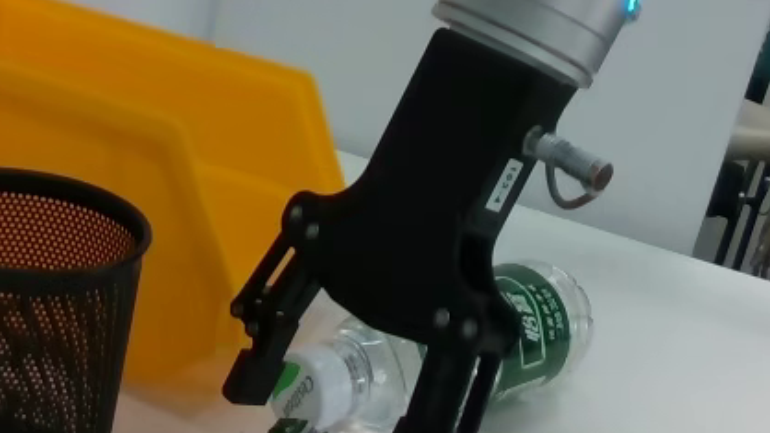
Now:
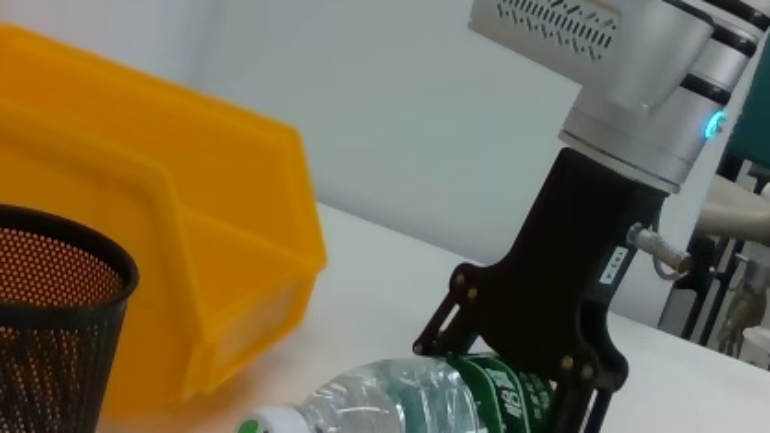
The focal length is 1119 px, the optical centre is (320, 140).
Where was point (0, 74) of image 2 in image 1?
[2, 37]
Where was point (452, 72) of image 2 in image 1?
hidden
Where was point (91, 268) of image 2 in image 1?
[102, 228]
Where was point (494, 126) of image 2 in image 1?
hidden
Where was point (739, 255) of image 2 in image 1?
[769, 178]
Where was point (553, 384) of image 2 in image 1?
moved
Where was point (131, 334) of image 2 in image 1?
[152, 294]
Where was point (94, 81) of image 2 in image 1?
[98, 38]
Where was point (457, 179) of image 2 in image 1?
hidden
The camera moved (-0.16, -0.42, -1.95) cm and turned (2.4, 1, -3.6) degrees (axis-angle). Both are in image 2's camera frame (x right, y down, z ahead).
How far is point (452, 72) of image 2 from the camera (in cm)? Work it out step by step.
In image 1: hidden, so can't triangulate
Estimated depth ~ 86.1 cm
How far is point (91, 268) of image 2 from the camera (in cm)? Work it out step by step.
In image 1: (102, 228)
Lens distortion: small
Corrected for the turn = (102, 228) rotated by (-2.4, -1, 3.6) degrees = (74, 261)
Disparity in x = 74 - 91 = -17 px
Pixels from centre = 74 - 320 = -246 px
Depth = (focal length * move right - pixels from centre * move ahead) / disparity = (1119 * (-0.16) - (-246) * (-1.95)) / (-17) = (-179.04 - 479.7) / (-17) = -658.74 / (-17) = 38.7 cm
